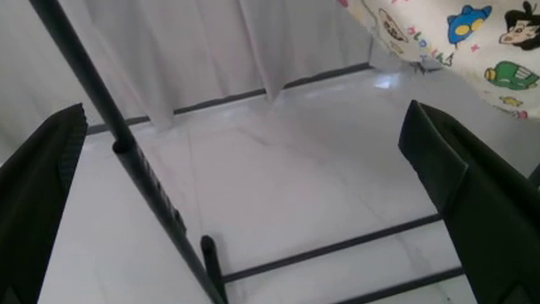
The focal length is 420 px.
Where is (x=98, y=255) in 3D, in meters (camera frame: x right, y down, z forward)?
(-0.493, 0.299, 1.152)

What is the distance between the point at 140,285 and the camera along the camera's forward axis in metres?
1.104

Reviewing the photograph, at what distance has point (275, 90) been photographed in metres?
1.386

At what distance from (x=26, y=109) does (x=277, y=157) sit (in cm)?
82.5

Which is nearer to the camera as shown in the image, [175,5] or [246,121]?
[175,5]

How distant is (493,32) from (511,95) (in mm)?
63

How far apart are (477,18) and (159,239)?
0.978m

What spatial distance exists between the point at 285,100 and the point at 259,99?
86mm

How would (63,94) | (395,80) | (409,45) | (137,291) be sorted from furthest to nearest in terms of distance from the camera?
(395,80)
(63,94)
(137,291)
(409,45)

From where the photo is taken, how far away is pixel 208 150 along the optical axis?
4.347ft

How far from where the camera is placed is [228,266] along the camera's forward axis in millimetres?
1123

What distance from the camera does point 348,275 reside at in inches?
43.19

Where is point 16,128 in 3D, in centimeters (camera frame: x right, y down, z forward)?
(-84.5, -7.4, 127.7)

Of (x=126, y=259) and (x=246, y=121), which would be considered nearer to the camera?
(x=126, y=259)

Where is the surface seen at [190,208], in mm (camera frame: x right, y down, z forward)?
(-237, 166, 1219)

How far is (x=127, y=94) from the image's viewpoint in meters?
1.292

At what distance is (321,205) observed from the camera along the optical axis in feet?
3.955

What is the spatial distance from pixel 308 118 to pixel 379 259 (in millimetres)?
481

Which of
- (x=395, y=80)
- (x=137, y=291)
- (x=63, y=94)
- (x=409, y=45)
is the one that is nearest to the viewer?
(x=409, y=45)

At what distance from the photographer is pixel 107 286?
1.104m

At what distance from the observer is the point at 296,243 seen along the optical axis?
3.775 feet

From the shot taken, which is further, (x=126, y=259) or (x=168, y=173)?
(x=168, y=173)

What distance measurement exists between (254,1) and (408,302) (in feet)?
2.858
